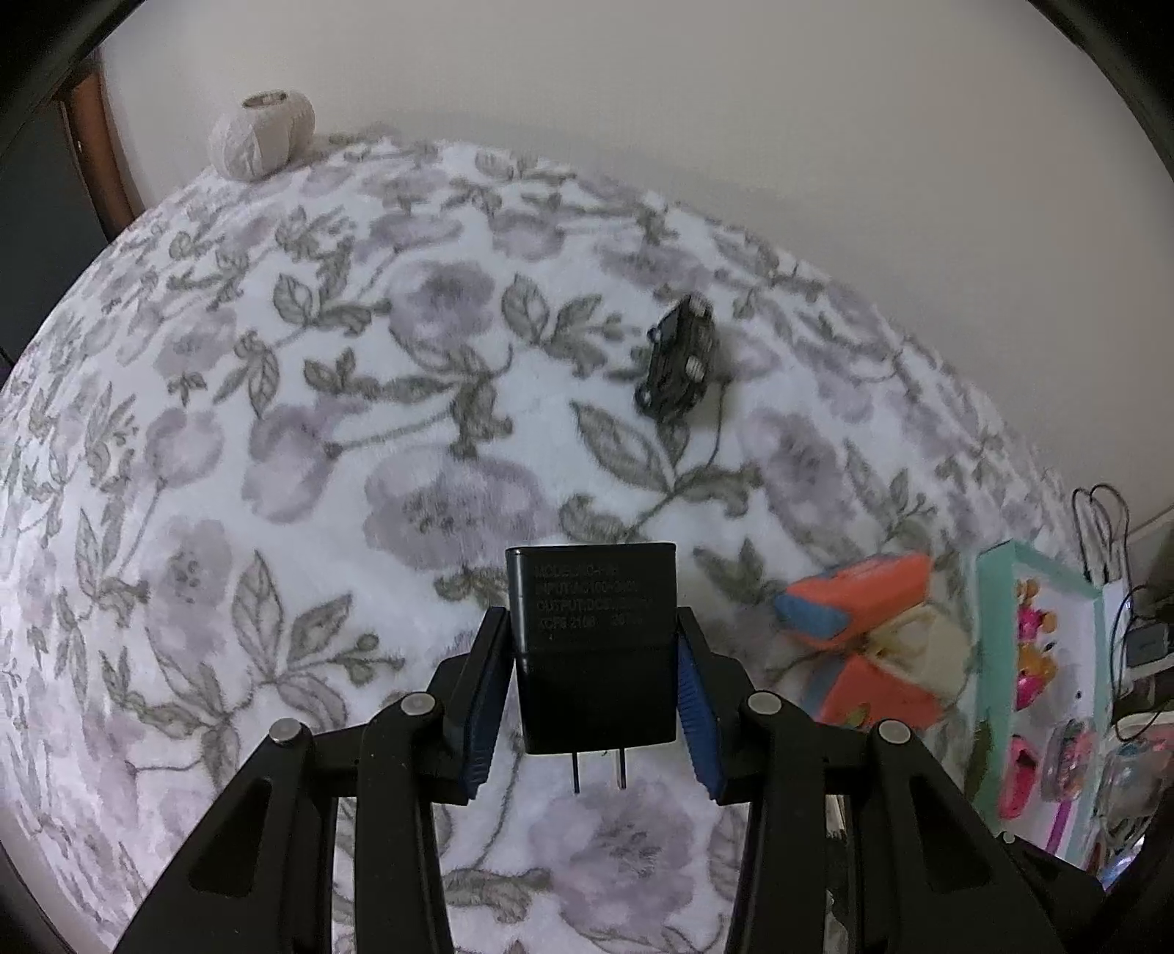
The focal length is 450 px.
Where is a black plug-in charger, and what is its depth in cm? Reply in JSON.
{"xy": [593, 614], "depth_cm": 10.2}
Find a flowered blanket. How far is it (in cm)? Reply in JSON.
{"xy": [283, 432], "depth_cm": 17.7}
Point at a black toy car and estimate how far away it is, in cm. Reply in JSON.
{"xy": [682, 339], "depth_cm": 19.6}
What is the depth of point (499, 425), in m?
0.20
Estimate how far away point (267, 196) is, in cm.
25.5
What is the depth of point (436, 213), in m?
0.25
